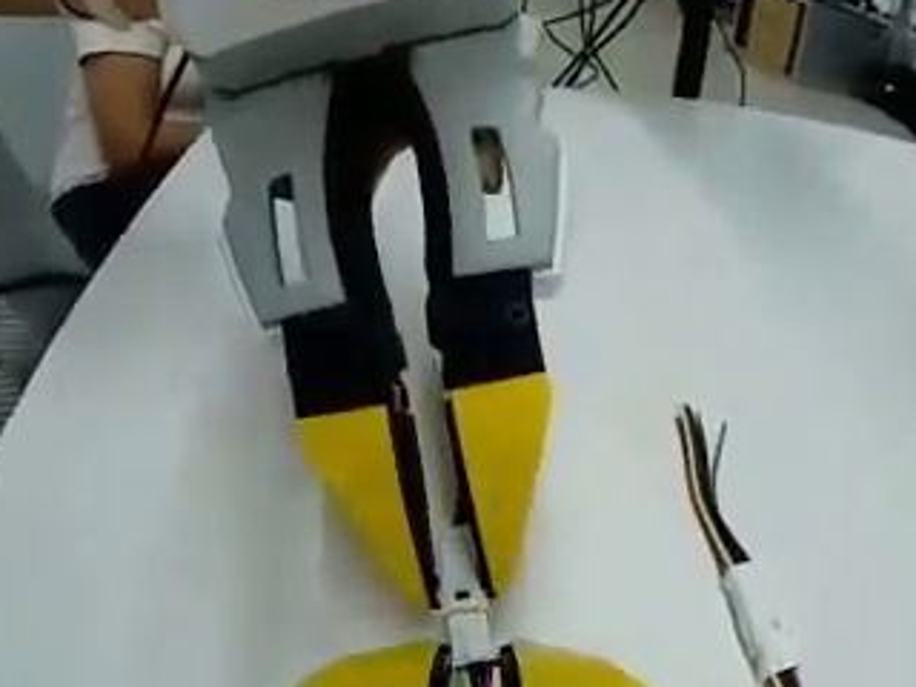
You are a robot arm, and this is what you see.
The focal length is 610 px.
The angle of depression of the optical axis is 40 deg.
